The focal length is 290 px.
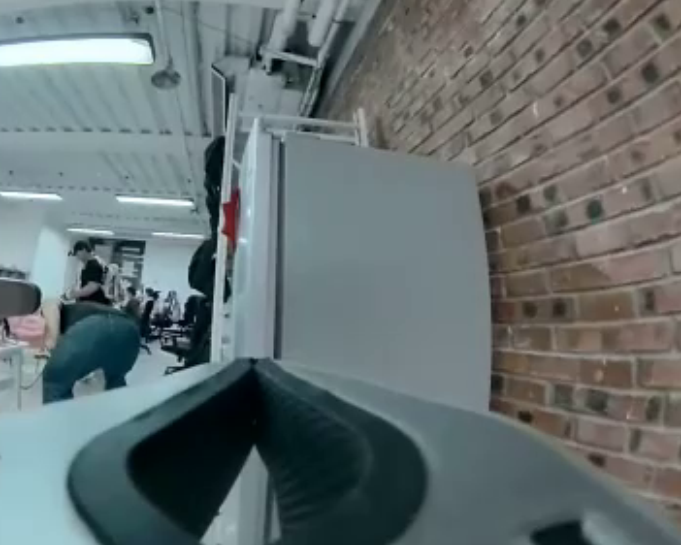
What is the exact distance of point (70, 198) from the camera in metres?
2.94

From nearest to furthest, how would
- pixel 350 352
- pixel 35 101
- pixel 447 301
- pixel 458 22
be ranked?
pixel 350 352
pixel 447 301
pixel 458 22
pixel 35 101

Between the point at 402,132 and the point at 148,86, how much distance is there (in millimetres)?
2260

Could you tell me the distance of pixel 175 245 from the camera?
4.09 metres

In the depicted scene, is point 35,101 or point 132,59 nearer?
point 132,59

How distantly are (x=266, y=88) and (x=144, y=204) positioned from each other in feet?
9.57

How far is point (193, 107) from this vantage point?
2212 millimetres

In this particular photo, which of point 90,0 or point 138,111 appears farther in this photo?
point 138,111

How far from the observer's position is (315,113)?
2073 mm

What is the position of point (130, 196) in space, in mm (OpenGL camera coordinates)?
(-2823, 969, -3205)

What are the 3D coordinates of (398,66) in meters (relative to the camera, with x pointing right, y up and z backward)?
(0.288, 0.829, -1.063)

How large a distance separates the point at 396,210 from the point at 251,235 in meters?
0.30

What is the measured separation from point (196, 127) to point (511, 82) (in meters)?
2.89

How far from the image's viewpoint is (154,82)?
4.374 feet

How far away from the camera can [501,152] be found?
0.71m

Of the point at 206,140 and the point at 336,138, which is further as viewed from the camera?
the point at 206,140

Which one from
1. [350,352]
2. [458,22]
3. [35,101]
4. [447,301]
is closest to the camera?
[350,352]

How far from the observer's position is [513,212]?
69.9cm

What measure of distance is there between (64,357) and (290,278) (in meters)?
1.83

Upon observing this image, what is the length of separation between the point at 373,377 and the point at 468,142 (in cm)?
68.3

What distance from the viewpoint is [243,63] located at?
161.4 cm

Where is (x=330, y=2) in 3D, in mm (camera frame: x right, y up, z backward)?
(37, 1232, -1034)

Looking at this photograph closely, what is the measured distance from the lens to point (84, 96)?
167.5cm
